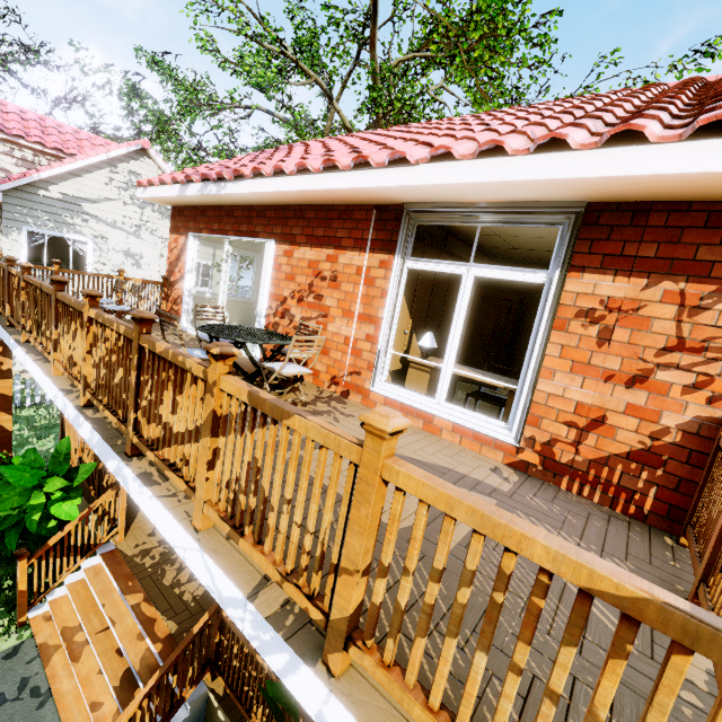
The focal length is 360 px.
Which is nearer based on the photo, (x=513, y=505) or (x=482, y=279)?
(x=513, y=505)

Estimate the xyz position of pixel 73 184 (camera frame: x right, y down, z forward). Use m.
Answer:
(-10.39, -6.39, 13.07)

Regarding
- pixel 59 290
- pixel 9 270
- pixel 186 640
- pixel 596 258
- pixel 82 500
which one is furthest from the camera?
pixel 82 500

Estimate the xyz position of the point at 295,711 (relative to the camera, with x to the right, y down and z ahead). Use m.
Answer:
(-0.51, 2.71, 2.79)

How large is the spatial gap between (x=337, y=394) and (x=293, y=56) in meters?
14.7

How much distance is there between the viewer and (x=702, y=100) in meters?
3.62

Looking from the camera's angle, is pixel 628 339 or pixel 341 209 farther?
pixel 341 209

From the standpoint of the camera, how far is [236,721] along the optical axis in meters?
3.74

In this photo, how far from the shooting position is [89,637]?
4.61 m

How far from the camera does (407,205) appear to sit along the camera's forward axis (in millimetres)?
4496

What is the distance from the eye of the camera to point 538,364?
364 centimetres

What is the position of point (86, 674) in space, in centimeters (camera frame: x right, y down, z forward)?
(-330, 376, 434)

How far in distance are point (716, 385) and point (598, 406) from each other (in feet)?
2.69

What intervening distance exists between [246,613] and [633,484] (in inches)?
131

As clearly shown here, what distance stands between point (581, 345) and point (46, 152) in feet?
57.6

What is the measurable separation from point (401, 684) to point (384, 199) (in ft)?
14.9

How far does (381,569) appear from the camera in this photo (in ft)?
4.35

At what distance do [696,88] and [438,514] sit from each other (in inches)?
242

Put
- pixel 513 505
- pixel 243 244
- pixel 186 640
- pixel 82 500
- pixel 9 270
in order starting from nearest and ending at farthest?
pixel 513 505 < pixel 186 640 < pixel 9 270 < pixel 82 500 < pixel 243 244

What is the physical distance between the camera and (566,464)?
3.53 m

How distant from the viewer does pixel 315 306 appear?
5594mm

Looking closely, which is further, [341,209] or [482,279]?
[482,279]

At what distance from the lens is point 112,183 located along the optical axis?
45.6ft
